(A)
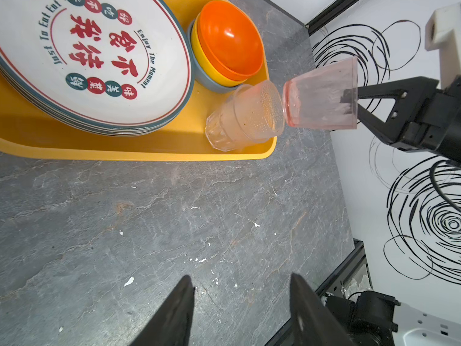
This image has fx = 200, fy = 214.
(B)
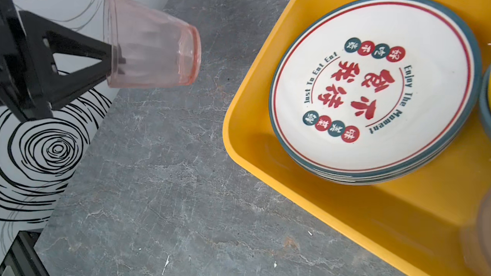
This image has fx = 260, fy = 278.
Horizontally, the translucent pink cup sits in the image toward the left.
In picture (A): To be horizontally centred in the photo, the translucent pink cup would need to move left.
